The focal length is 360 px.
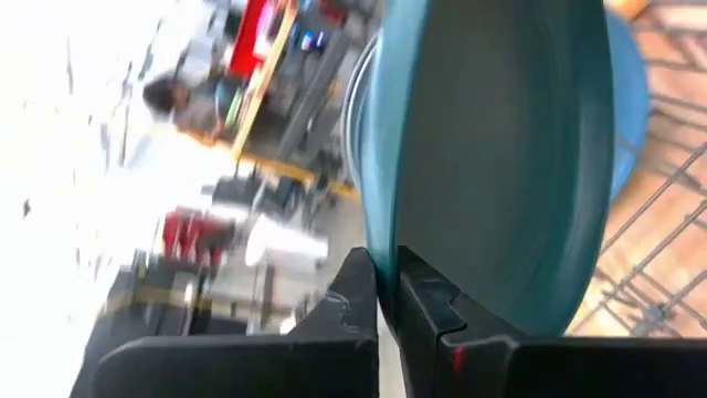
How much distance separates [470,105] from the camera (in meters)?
0.139

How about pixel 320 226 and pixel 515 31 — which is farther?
pixel 320 226

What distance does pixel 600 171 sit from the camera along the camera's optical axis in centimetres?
17.4

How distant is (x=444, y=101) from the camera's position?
0.430ft

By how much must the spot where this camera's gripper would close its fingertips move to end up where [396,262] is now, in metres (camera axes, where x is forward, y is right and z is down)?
(-0.018, 0.000, -0.004)

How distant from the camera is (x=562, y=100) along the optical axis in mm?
167

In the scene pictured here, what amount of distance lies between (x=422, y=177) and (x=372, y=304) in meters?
0.072

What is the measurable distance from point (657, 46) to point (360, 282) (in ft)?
1.448

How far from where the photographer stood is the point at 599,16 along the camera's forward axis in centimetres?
15.7

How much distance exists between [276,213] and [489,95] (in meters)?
3.259

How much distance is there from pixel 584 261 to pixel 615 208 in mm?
232

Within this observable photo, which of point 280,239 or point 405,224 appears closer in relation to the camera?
point 405,224

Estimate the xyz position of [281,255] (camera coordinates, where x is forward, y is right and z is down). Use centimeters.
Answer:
(299.4, -63.0, 44.6)

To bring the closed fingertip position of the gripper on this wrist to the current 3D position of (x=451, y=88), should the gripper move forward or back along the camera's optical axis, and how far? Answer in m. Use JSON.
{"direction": "forward", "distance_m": 0.022}

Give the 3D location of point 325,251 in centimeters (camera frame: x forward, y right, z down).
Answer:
(299.2, -26.0, 40.8)

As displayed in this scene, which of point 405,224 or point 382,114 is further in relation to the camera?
point 405,224

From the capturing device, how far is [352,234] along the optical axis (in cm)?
262.0

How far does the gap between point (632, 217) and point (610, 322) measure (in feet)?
0.330

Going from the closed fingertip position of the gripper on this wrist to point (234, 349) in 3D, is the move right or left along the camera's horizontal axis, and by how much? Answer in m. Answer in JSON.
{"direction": "left", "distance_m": 0.022}

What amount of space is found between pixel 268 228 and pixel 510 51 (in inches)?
112.78

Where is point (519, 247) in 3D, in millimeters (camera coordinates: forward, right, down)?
(167, 76, 21)

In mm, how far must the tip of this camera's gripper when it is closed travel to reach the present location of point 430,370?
44

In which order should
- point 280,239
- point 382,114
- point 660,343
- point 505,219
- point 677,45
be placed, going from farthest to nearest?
point 280,239 > point 677,45 > point 505,219 > point 382,114 > point 660,343

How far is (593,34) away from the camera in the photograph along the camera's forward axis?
0.159 metres

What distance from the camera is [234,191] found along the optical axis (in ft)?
10.587

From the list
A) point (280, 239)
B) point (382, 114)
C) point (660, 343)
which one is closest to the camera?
point (660, 343)

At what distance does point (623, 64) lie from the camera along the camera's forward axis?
0.296 metres
